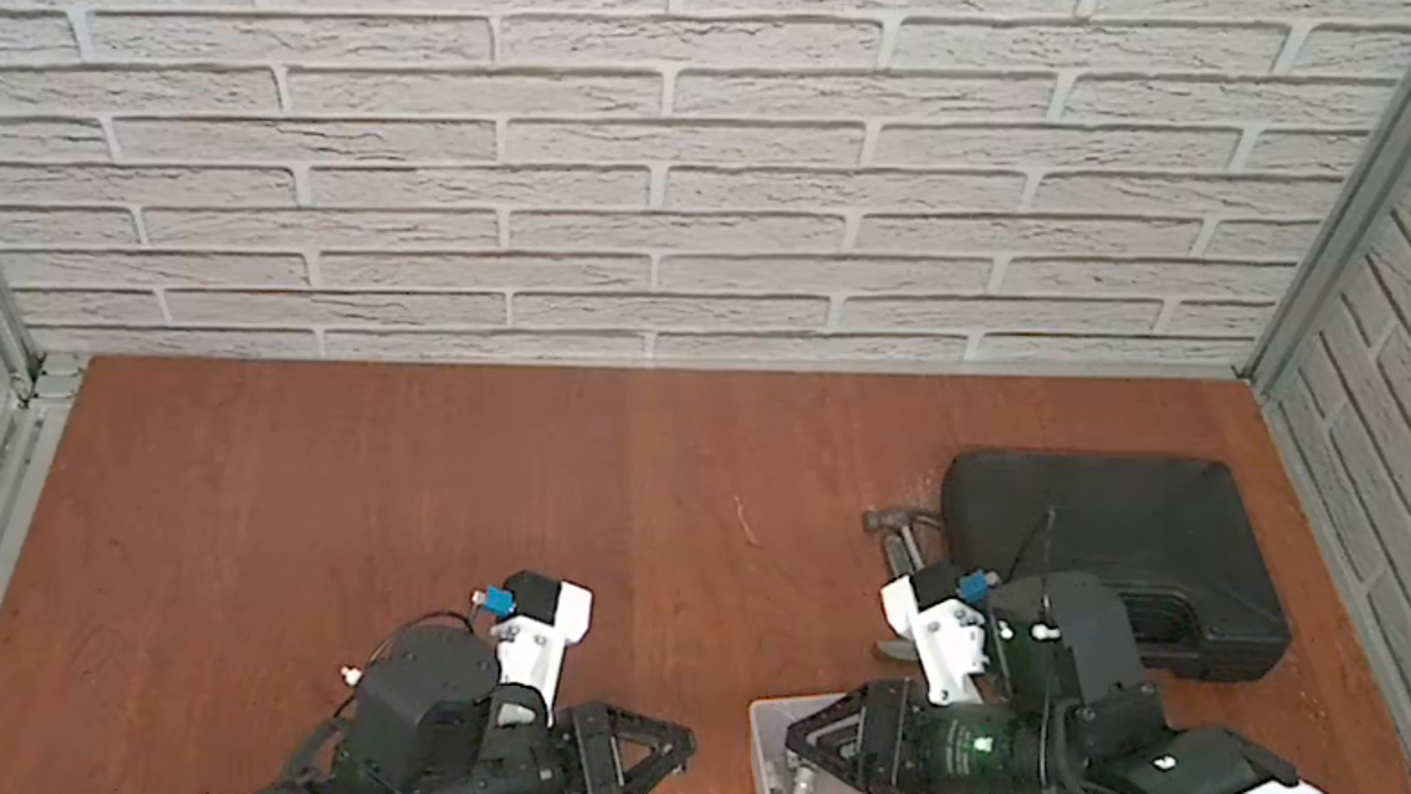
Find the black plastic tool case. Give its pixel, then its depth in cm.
(1016, 522), 106.7 cm
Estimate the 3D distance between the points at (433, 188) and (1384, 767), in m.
0.88
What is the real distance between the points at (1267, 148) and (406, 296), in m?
0.75
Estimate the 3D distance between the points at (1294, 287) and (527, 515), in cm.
72.1
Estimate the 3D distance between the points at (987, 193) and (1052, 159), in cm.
5.8
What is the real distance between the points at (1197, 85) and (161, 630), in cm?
93.7
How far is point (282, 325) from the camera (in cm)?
123.3
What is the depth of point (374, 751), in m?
0.64
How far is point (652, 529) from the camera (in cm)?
111.7
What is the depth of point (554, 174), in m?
1.11
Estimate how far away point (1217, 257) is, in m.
1.17
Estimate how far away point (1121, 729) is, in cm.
65.7
